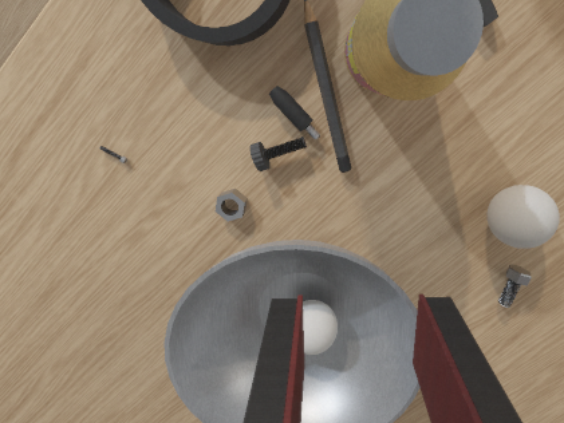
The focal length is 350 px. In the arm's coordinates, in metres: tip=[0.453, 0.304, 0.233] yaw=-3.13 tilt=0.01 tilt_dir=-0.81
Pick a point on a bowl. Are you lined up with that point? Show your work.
Bowl: at (334, 378)
Going straight down, the gripper lands at: (336, 162)
Offset right in the image ≈ -0.001 m
Offset up in the image ≈ -0.176 m
Image right, in the arm's axes = (cos(yaw), sin(yaw)) = (cos(-3.13), sin(-3.13)) = (-1.000, -0.012)
Image up, in the arm's axes = (-sin(yaw), cos(yaw)) = (0.012, -1.000)
Move = offset right · image right + offset up · image up = -0.001 · (-1.000, -0.012) + (-0.176) · (0.012, -1.000) = (-0.001, 0.176) m
Goal = tip + move = (0.453, 0.304) + (-0.001, 0.176) = (0.452, 0.480) m
Distance to move = √((-0.001)² + 0.176²) = 0.176 m
Lined up (within 0.02 m)? 0.176 ≥ 0.02, so no
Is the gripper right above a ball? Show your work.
Ball: at (523, 216)
Going straight down, the gripper lands at: (336, 162)
Offset right in the image ≈ 0.115 m
Offset up in the image ≈ -0.025 m
Image right, in the arm's axes = (cos(yaw), sin(yaw)) = (cos(-3.13), sin(-3.13)) = (-1.000, -0.012)
Image up, in the arm's axes = (-sin(yaw), cos(yaw)) = (0.012, -1.000)
Move = offset right · image right + offset up · image up = 0.115 · (-1.000, -0.012) + (-0.025) · (0.012, -1.000) = (-0.115, 0.024) m
Goal = tip + move = (0.453, 0.304) + (-0.115, 0.024) = (0.338, 0.328) m
Distance to move = √((-0.115)² + 0.024²) = 0.117 m
Lined up (within 0.02 m)? 0.117 ≥ 0.02, so no
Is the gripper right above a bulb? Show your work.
Bulb: at (318, 327)
Going straight down, the gripper lands at: (336, 162)
Offset right in the image ≈ -0.013 m
Offset up in the image ≈ -0.109 m
Image right, in the arm's axes = (cos(yaw), sin(yaw)) = (cos(-3.13), sin(-3.13)) = (-1.000, -0.012)
Image up, in the arm's axes = (-sin(yaw), cos(yaw)) = (0.012, -1.000)
Move = offset right · image right + offset up · image up = -0.013 · (-1.000, -0.012) + (-0.109) · (0.012, -1.000) = (0.012, 0.109) m
Goal = tip + move = (0.453, 0.304) + (0.012, 0.109) = (0.465, 0.413) m
Distance to move = √(0.012² + 0.109²) = 0.110 m
Lined up (within 0.02 m)? 0.110 ≥ 0.02, so no
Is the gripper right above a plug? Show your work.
Plug: at (294, 111)
Going straight down, the gripper lands at: (336, 162)
Offset right in the image ≈ -0.028 m
Offset up in the image ≈ 0.036 m
Image right, in the arm's axes = (cos(yaw), sin(yaw)) = (cos(-3.13), sin(-3.13)) = (-1.000, -0.012)
Image up, in the arm's axes = (-sin(yaw), cos(yaw)) = (0.012, -1.000)
Move = offset right · image right + offset up · image up = -0.028 · (-1.000, -0.012) + 0.036 · (0.012, -1.000) = (0.028, -0.036) m
Goal = tip + move = (0.453, 0.304) + (0.028, -0.036) = (0.481, 0.268) m
Distance to move = √(0.028² + (-0.036)²) = 0.046 m
Lined up (within 0.02 m)? 0.046 ≥ 0.02, so no
